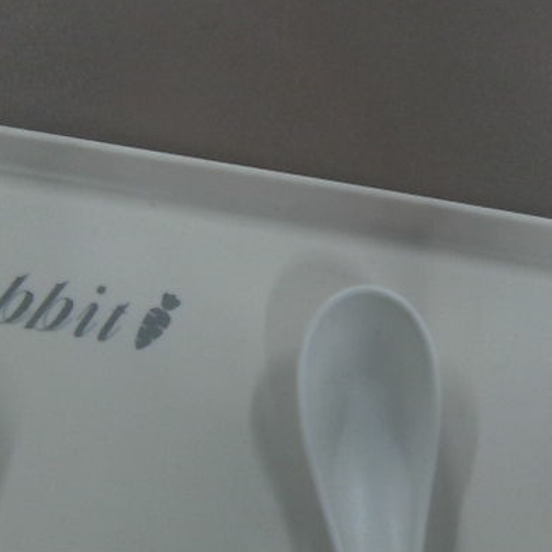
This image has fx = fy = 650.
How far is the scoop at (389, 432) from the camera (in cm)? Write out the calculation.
True size ≈ 3.4 cm
Opposite edges: (302, 432), (437, 432)
Size in pixels = 437 - 302 = 135 px
Depth = focal length × true size / size in pixels = 650 × 3.4 / 135 = 16.4 cm
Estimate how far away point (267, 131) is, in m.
0.20
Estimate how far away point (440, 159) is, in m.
0.20
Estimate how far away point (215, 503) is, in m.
0.17
